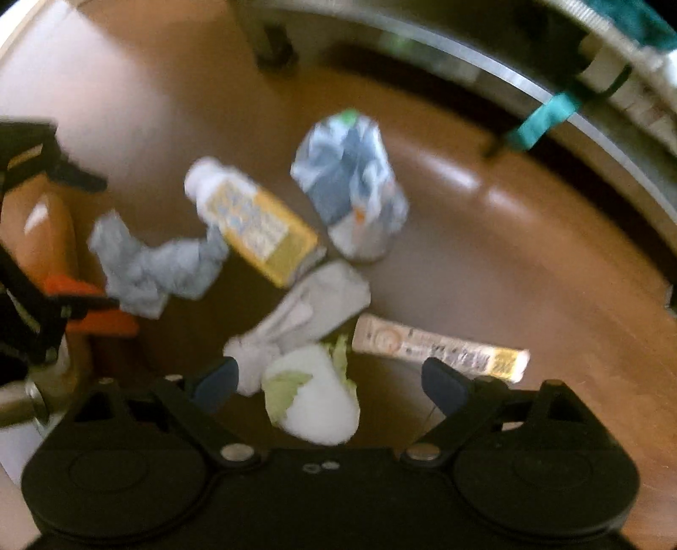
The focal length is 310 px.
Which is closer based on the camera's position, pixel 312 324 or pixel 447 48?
pixel 447 48

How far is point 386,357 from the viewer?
242 mm

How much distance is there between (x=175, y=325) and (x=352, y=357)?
0.16 m

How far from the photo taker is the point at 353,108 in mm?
254

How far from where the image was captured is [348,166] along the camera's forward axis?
0.21 meters

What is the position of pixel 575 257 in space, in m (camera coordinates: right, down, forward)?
(0.224, -0.027, 0.227)

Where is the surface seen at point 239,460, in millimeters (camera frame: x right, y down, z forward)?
(-18, 33, 52)

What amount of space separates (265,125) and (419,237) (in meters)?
0.17

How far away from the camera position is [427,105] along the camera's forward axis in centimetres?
24.7

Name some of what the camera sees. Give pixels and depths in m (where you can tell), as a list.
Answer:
- twisted grey paper [161, 266]
- stick packet [439, 350]
- twisted white paper [304, 312]: 0.228 m
- leg [270, 47]: 0.234 m
- white-and-green wrapper [314, 402]
- crumpled grey-and-white bag [351, 187]: 0.213 m

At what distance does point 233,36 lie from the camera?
0.900 feet

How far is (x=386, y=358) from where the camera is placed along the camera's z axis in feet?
0.80

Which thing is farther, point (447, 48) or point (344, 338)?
point (344, 338)

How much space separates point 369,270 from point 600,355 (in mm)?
248

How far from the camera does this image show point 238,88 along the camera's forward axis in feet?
0.88

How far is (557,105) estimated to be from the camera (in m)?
0.13

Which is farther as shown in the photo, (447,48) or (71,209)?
(71,209)

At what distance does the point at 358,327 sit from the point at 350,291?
0.03 m
